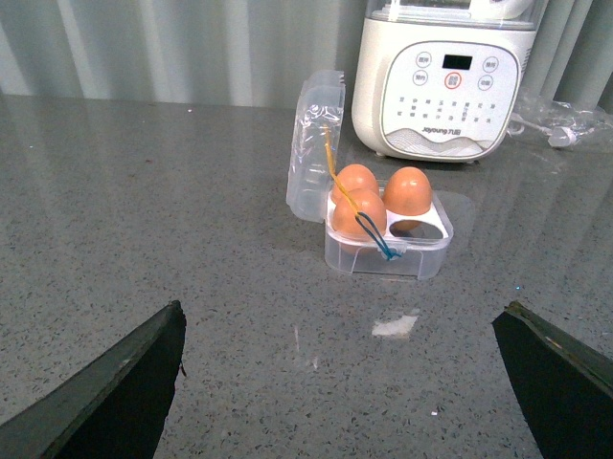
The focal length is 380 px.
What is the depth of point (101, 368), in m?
0.073
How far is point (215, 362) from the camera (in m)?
0.229
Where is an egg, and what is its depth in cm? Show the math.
Location: (407, 195)
Edges: (407, 167), (407, 215)
Span in the image = 215 - 167 = 48 px
Actual span: about 4.3 cm
Depth = focal length * actual span / span in the image = 380 * 4.3 / 48 = 34.0 cm
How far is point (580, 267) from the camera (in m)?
0.330
